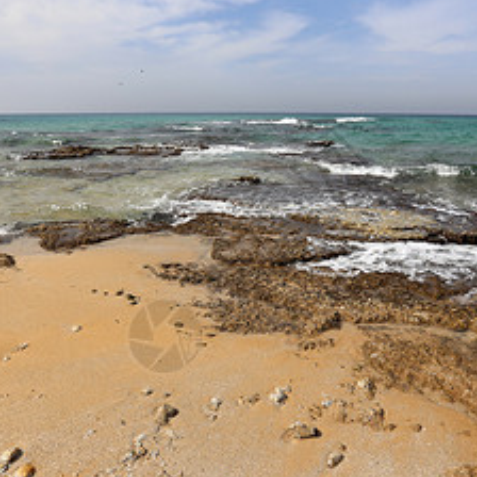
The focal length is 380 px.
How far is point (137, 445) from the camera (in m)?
3.64
